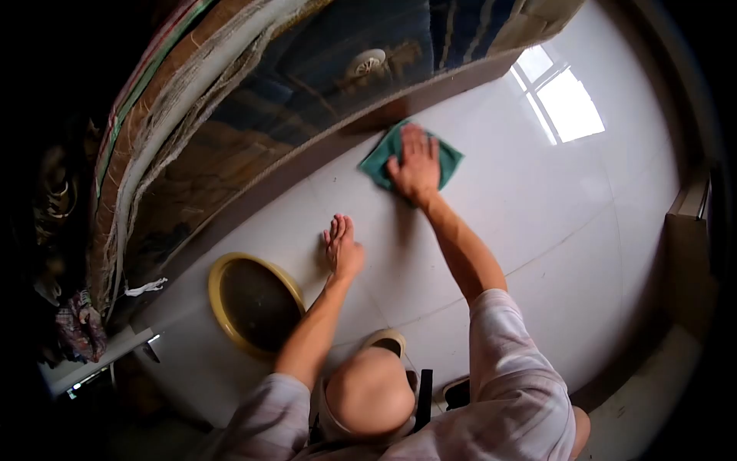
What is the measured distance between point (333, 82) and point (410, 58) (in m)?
0.080

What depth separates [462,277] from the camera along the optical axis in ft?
1.191

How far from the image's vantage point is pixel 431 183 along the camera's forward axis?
0.491 meters

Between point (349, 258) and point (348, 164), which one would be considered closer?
point (349, 258)

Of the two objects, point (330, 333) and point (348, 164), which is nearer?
point (330, 333)

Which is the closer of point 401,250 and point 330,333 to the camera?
point 330,333

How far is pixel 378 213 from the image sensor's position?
556 millimetres

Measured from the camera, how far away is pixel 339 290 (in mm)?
433

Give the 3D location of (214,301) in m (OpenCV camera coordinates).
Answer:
(-0.462, 0.239, 0.571)

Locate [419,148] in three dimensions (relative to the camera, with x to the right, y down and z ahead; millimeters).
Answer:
(117, -165, 503)

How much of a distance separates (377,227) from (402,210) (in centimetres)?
7.1

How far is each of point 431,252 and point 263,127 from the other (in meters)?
0.465

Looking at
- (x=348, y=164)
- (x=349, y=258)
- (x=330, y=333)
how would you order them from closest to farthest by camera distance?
(x=330, y=333) → (x=349, y=258) → (x=348, y=164)

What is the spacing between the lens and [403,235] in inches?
21.92

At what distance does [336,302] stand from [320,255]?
208 millimetres

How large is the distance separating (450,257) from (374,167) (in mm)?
270

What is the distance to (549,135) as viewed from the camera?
82.75 inches

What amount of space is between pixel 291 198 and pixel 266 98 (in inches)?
18.11

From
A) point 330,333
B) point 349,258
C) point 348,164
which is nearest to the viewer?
point 330,333

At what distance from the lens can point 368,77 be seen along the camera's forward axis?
19.6 centimetres

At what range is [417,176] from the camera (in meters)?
0.489

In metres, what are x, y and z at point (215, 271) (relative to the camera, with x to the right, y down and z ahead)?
(-0.432, 0.140, 0.554)

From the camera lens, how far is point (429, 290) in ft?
1.839
